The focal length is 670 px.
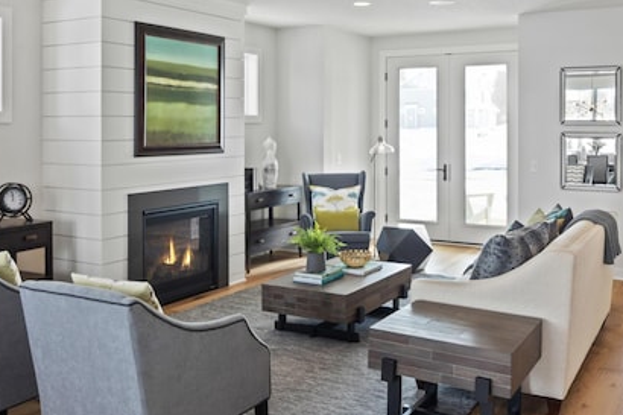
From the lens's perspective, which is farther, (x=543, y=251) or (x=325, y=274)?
(x=325, y=274)

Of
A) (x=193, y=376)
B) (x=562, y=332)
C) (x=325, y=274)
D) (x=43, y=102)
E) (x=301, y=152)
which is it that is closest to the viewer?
(x=193, y=376)

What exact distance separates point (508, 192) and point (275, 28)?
10.9 feet

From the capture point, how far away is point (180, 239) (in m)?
5.68

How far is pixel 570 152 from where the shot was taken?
246 inches

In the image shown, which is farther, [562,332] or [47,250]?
[47,250]

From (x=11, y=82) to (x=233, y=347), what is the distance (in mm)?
3310

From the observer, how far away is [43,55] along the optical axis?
521 centimetres

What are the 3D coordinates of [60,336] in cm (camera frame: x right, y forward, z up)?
(-92, 256, -48)

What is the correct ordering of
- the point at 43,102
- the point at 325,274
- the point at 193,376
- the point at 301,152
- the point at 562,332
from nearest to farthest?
the point at 193,376 < the point at 562,332 < the point at 325,274 < the point at 43,102 < the point at 301,152

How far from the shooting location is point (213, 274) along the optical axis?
597 cm

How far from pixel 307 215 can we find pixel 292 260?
2.47ft

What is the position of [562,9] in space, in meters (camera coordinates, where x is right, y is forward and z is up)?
(2.37, 6.06, 1.86)

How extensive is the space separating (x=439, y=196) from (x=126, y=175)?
167 inches

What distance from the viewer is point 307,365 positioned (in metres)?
3.99

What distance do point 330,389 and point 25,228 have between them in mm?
2416

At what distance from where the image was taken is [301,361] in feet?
13.4

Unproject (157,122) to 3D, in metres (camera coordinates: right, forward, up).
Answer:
(-1.21, 5.36, 0.68)

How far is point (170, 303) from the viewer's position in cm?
553

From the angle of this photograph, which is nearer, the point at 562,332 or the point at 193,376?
the point at 193,376

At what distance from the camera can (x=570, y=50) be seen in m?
6.15

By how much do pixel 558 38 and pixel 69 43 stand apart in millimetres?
4326

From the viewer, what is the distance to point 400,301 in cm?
533
